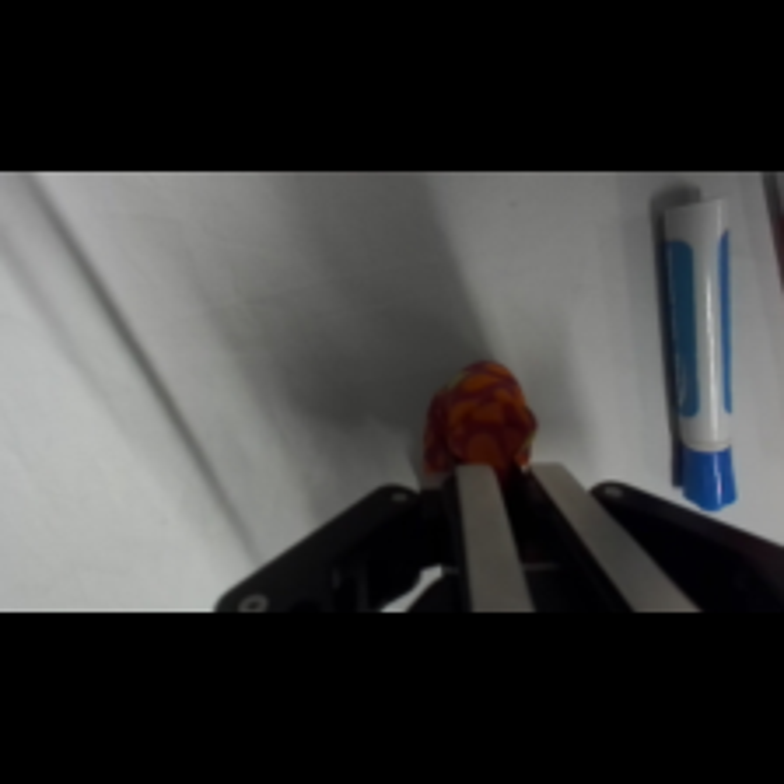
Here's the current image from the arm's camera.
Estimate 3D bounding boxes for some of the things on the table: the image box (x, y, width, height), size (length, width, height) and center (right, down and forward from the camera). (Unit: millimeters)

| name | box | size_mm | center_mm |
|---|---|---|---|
| blue and white marker | [665, 200, 73, 311] | [117, 18, 16] | [116, -9, 161] |

